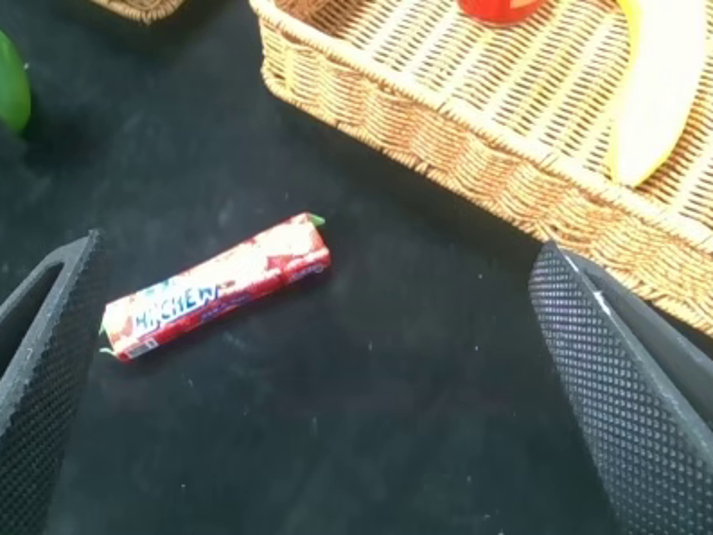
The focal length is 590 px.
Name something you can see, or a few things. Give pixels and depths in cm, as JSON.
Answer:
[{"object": "candy stick", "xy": [218, 286], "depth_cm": 30.3}]

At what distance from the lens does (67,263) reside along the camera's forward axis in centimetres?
10.6

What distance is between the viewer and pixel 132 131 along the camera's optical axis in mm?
364

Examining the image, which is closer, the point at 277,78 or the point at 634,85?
the point at 634,85

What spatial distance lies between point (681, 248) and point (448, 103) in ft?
0.409

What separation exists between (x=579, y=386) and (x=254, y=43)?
1.142 feet

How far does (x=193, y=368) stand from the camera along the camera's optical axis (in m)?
0.306

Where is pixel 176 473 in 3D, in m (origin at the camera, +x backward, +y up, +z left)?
(-0.285, -0.105, 0.092)

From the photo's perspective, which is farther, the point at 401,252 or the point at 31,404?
the point at 401,252

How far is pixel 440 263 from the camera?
13.28 inches

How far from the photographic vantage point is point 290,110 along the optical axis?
0.373 metres

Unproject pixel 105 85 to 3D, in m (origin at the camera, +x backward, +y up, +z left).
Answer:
(-0.378, 0.124, 0.170)

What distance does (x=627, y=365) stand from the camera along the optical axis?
0.327ft

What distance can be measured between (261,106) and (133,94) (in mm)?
87

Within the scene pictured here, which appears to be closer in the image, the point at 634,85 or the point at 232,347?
the point at 232,347

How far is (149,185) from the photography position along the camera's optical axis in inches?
13.72

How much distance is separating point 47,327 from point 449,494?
24.2 cm

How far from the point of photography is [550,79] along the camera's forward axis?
37.4 centimetres
